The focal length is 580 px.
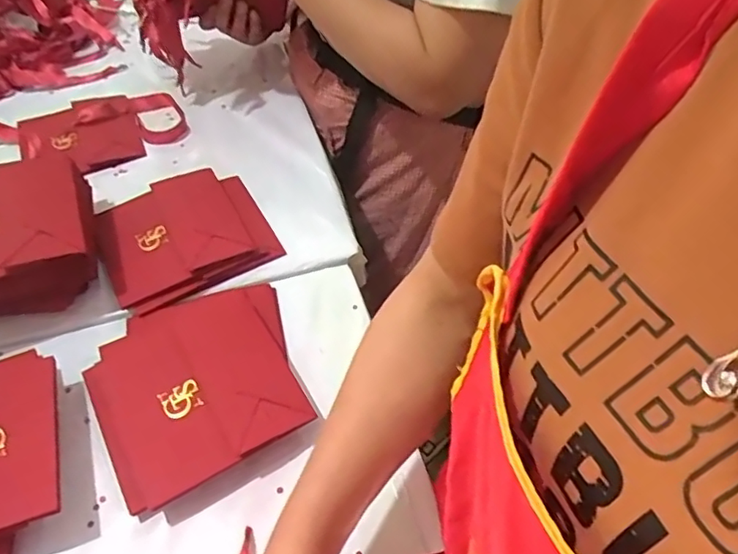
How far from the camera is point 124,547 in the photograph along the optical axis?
1.401ft

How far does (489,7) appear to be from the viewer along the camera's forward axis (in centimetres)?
50.9

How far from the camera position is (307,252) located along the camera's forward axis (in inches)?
23.51

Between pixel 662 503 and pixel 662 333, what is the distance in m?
0.045

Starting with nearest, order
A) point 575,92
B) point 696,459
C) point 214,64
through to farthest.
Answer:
1. point 696,459
2. point 575,92
3. point 214,64

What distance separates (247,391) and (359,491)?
0.166m

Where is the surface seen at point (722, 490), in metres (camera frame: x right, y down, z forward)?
(0.087, 0.053, 0.146)

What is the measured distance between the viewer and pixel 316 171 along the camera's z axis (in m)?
0.692

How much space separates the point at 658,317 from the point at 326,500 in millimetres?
222

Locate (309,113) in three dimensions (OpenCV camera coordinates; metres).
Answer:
(-0.079, -0.215, 0.766)

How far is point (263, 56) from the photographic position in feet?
2.799

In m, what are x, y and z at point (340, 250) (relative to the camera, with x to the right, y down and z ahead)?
(-0.030, -0.028, 0.601)

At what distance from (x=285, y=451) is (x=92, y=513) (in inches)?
6.02

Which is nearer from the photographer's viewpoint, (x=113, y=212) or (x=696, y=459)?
(x=696, y=459)

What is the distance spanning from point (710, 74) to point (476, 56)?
461 millimetres

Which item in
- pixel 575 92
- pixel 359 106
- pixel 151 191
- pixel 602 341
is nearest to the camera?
pixel 602 341

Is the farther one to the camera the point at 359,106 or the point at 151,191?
the point at 359,106

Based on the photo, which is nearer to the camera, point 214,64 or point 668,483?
point 668,483

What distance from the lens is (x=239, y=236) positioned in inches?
23.20

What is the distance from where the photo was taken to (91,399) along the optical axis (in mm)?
488

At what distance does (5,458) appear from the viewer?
16.83 inches

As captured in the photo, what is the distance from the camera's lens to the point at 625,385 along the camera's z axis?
16.8 cm

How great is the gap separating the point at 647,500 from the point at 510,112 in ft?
0.557
